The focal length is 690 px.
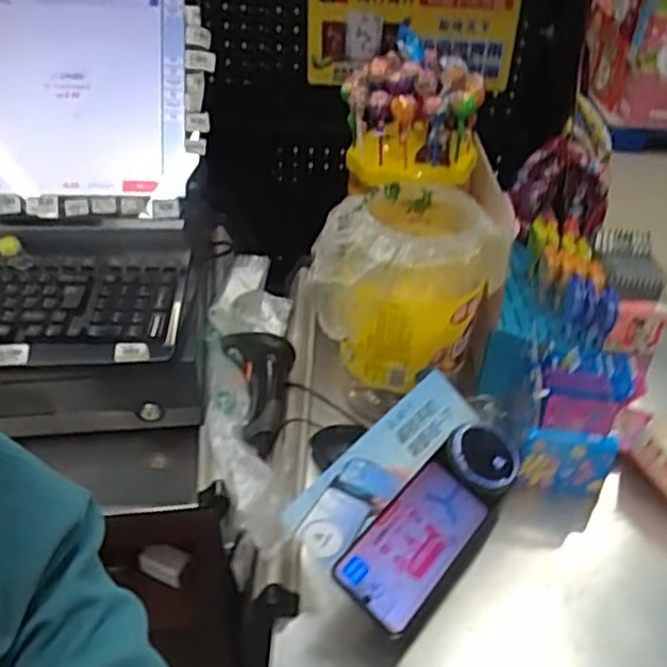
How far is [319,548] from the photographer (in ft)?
1.84

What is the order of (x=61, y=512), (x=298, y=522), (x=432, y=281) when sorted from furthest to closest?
(x=432, y=281)
(x=298, y=522)
(x=61, y=512)

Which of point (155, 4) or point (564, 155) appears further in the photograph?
point (564, 155)

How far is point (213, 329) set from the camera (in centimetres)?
82.4

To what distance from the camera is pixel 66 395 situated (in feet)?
2.31

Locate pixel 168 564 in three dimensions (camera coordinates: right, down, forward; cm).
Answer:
(-19.4, 27.2, 81.7)

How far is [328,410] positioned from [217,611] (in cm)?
25.8

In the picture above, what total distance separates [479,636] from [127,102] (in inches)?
26.10

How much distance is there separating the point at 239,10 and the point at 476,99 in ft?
1.62

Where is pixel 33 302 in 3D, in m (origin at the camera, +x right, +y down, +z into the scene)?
(-0.304, -0.031, 0.707)

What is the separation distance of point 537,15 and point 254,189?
21.44 inches

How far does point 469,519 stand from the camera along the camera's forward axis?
0.61m

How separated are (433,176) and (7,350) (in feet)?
1.53

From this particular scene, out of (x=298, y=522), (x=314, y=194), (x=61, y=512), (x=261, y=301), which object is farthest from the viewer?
(x=314, y=194)

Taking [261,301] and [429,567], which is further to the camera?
[261,301]

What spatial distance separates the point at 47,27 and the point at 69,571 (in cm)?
63.4

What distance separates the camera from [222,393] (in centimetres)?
75.7

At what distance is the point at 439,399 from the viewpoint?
26.83 inches

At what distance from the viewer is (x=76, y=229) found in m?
0.78

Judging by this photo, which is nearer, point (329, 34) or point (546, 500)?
point (546, 500)

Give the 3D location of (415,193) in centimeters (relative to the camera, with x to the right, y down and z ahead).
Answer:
(8.8, -15.0, 73.7)

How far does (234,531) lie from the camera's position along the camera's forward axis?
67.5cm

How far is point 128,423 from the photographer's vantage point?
2.424 feet
